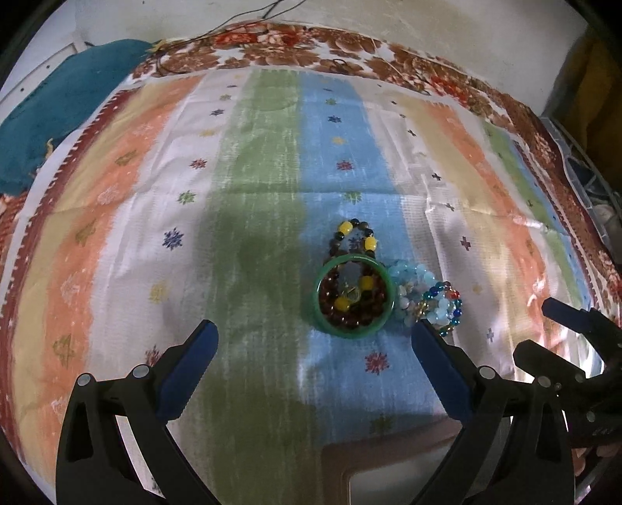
Straight-line distance, pixel 409,161 to pixel 259,447? [inches] -> 15.1 inches
Compared with pixel 409,161, is pixel 294,445 closer to the camera? -> Yes
Which is further into the scene, pixel 259,447 or pixel 193,163? -> Pixel 193,163
Measure pixel 228,269 to pixel 353,78, straight line. [inches] -> 21.2 inches
